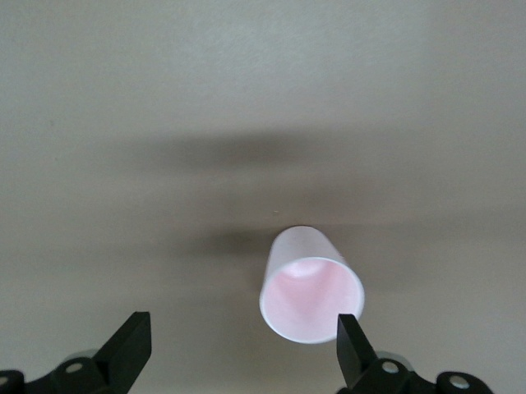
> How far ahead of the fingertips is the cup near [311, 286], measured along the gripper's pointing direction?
14 centimeters
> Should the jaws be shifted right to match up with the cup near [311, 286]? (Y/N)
Y
